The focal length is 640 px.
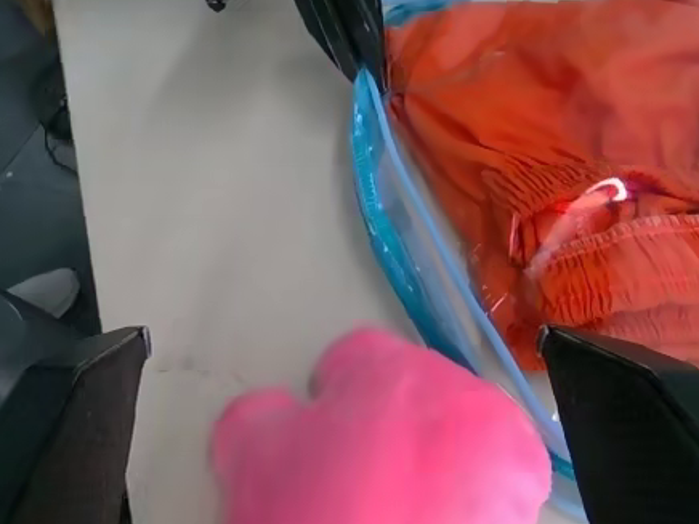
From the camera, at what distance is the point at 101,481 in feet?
0.252

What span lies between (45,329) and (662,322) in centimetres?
38.1

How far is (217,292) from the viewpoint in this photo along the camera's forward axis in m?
0.306

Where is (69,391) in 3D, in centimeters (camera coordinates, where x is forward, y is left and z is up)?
(6.8, 3.2, -1.5)

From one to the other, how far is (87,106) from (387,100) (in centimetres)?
20.5

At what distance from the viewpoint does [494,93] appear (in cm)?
30.5

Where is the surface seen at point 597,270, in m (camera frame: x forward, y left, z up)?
(0.241, -0.091, -0.003)

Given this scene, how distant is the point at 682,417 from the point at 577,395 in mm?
25

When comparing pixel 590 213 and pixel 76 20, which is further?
pixel 76 20

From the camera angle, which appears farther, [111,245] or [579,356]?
[111,245]

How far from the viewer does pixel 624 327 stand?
23.6 centimetres

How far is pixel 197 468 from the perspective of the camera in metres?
0.240

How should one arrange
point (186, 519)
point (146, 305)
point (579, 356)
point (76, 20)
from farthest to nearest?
1. point (76, 20)
2. point (146, 305)
3. point (186, 519)
4. point (579, 356)

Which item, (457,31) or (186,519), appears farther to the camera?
(457,31)

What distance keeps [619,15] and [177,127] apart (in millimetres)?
247

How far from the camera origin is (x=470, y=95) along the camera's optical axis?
0.304 meters

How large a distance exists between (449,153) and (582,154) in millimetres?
56

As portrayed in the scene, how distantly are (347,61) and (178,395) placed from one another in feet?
0.593

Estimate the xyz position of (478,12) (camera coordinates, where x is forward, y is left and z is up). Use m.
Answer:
(0.337, -0.065, 0.128)

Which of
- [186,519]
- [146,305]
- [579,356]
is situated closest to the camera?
[579,356]

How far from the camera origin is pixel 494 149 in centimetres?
28.5

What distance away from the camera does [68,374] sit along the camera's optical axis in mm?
71

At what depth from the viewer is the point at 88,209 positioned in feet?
1.167
